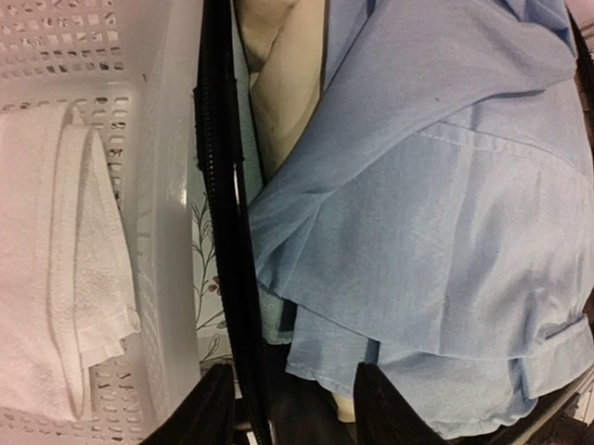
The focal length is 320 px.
1. How much space is there between your fingertips and the white perforated plastic basket at (121,57)?
[A] 10.9 centimeters
[B] 20.0 centimeters
B
2. What is the depth value of the blue cloth at (421,224)?
[A] 6.8 centimeters
[B] 12.0 centimeters
B
3. Do I correct left or right to get aligned with the blue cloth at (421,224)?
[A] right
[B] left
A
4. How far is the white towel at (67,292) in front of your fingers, counting only the direction they point?
[A] 2.7 centimeters
[B] 5.2 centimeters
B
5. vertical distance from gripper axis to the blue cloth at (421,224) (end-effector frame)?
[A] 3.3 centimeters up
[B] 3.3 centimeters down
A
